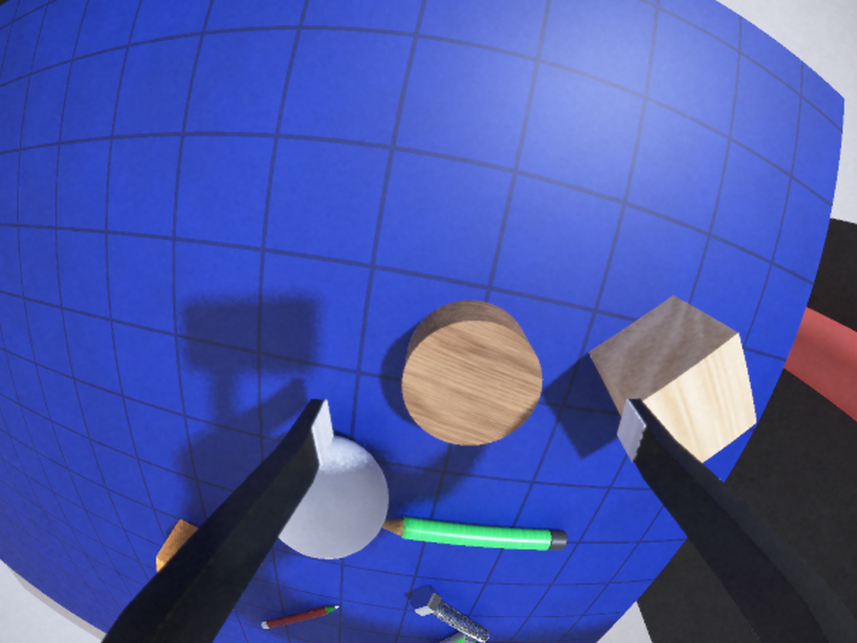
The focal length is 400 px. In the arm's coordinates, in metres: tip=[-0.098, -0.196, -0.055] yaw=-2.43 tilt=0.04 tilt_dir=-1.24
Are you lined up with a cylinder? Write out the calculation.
Cylinder: pixel (470, 374)
Going straight down, the gripper lands at: (472, 374)
Error right in the picture ~ -0.001 m
Error up in the picture ~ 0.000 m
Picture right, in the arm's axes = (cos(yaw), sin(yaw)) = (cos(-2.43), sin(-2.43)) = (-0.757, -0.653)
Picture up, in the arm's axes = (-sin(yaw), cos(yaw)) = (0.653, -0.757)
Move = error right * picture right + error up * picture up = -0.001 * (-0.757, -0.653) + 0.000 * (0.653, -0.757) = (0.001, 0.001) m
Target = tip + move = (-0.098, -0.196) + (0.001, 0.001) = (-0.097, -0.195) m
Length of the move = sqrt(0.001**2 + 0.001**2) = 0.001 m
Lined up (within 0.02 m)? 0.001 < 0.02, so yes
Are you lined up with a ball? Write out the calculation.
Ball: pixel (339, 504)
Going straight down, the gripper lands at: (472, 374)
Error right in the picture ~ -0.049 m
Error up in the picture ~ -0.045 m
Picture right, in the arm's axes = (cos(yaw), sin(yaw)) = (cos(-2.43), sin(-2.43)) = (-0.757, -0.653)
Picture up, in the arm's axes = (-sin(yaw), cos(yaw)) = (0.653, -0.757)
Move = error right * picture right + error up * picture up = -0.049 * (-0.757, -0.653) + (-0.045) * (0.653, -0.757) = (0.008, 0.066) m
Target = tip + move = (-0.098, -0.196) + (0.008, 0.066) = (-0.090, -0.130) m
Length of the move = sqrt(0.008**2 + 0.066**2) = 0.066 m
Lined up (within 0.02 m)? 0.066 >= 0.02, so no
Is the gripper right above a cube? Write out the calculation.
Cube: pixel (681, 375)
Going straight down, the gripper lands at: (472, 374)
Error right in the picture ~ 0.071 m
Error up in the picture ~ 0.009 m
Picture right, in the arm's axes = (cos(yaw), sin(yaw)) = (cos(-2.43), sin(-2.43)) = (-0.757, -0.653)
Picture up, in the arm's axes = (-sin(yaw), cos(yaw)) = (0.653, -0.757)
Move = error right * picture right + error up * picture up = 0.071 * (-0.757, -0.653) + 0.009 * (0.653, -0.757) = (-0.048, -0.053) m
Target = tip + move = (-0.098, -0.196) + (-0.048, -0.053) = (-0.146, -0.249) m
Length of the move = sqrt((-0.048)**2 + (-0.053)**2) = 0.072 m
Lined up (within 0.02 m)? 0.072 >= 0.02, so no
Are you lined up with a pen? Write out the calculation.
Pen: pixel (298, 616)
Going straight down, the gripper lands at: (472, 374)
Error right in the picture ~ -0.122 m
Error up in the picture ~ -0.227 m
Picture right, in the arm's axes = (cos(yaw), sin(yaw)) = (cos(-2.43), sin(-2.43)) = (-0.757, -0.653)
Picture up, in the arm's axes = (-sin(yaw), cos(yaw)) = (0.653, -0.757)
Move = error right * picture right + error up * picture up = -0.122 * (-0.757, -0.653) + (-0.227) * (0.653, -0.757) = (-0.056, 0.252) m
Target = tip + move = (-0.098, -0.196) + (-0.056, 0.252) = (-0.154, 0.056) m
Length of the move = sqrt((-0.056)**2 + 0.252**2) = 0.258 m
Lined up (within 0.02 m)? 0.258 >= 0.02, so no
